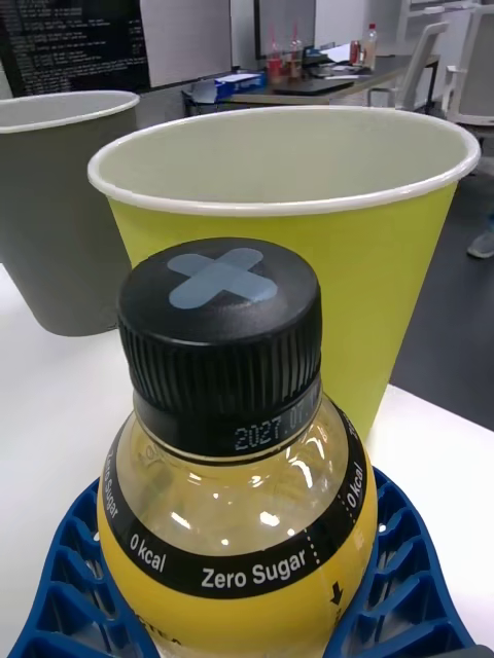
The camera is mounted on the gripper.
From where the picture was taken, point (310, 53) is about 100.8 in away.
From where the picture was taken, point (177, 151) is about 11.6 in away.
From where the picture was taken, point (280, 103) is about 69.5 in away.
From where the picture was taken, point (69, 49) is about 53.9 in away.
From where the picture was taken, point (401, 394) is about 14.7 in away.
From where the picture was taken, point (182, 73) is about 69.6 in away.
